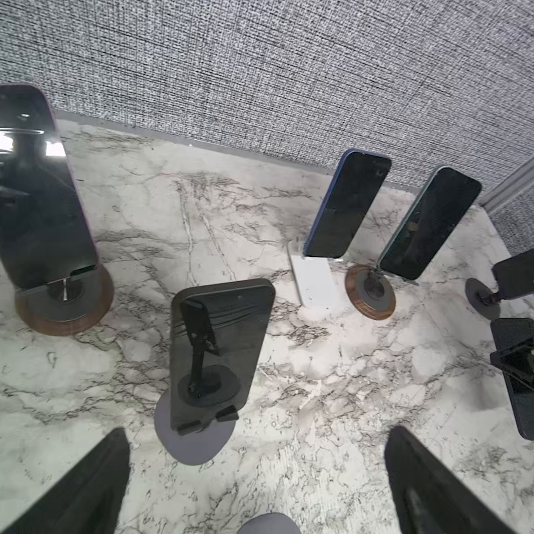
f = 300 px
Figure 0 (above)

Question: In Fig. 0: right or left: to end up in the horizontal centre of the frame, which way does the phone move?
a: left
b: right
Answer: a

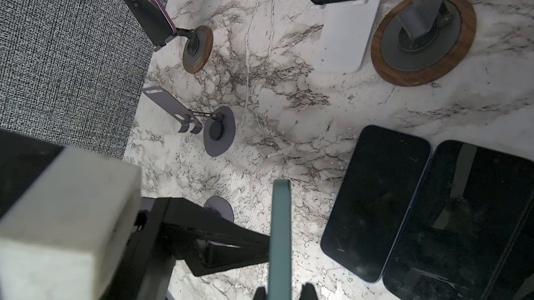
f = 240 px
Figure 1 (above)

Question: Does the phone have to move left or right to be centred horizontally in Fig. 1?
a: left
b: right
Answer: a

